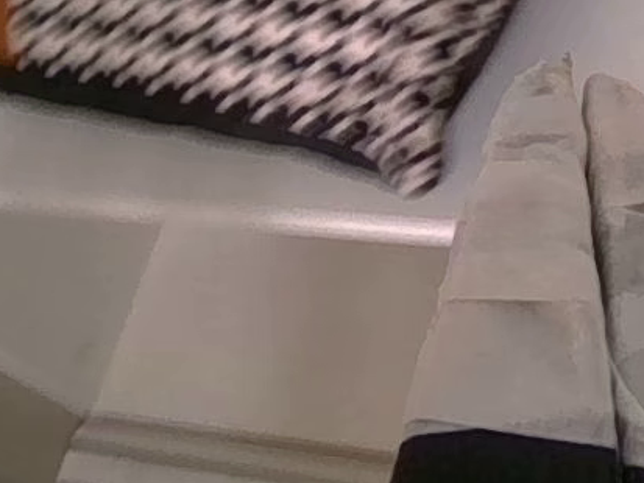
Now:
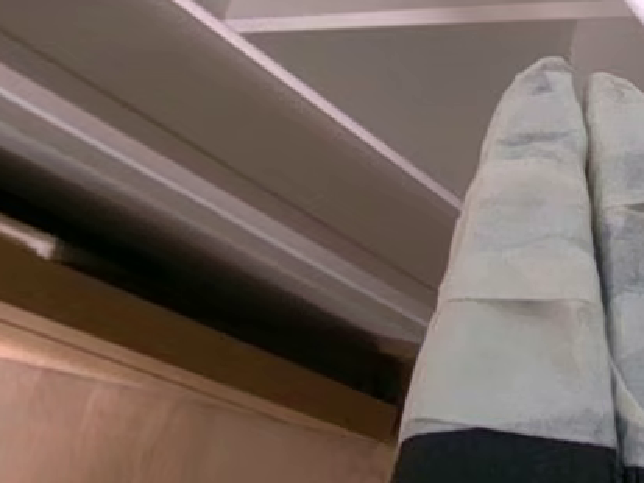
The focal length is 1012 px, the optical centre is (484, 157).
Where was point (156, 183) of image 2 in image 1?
out of view
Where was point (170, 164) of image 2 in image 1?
out of view
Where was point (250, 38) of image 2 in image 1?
out of view
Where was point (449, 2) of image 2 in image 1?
out of view
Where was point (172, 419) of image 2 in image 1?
out of view
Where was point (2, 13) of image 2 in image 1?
out of view
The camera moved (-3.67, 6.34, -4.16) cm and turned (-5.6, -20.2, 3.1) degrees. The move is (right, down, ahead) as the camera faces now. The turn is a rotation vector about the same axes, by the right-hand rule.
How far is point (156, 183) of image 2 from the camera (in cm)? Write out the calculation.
In image 1: out of view, so can't triangulate
Depth ≈ 73.9 cm
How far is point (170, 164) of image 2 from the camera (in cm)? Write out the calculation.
In image 1: out of view, so can't triangulate
Depth ≈ 73.8 cm
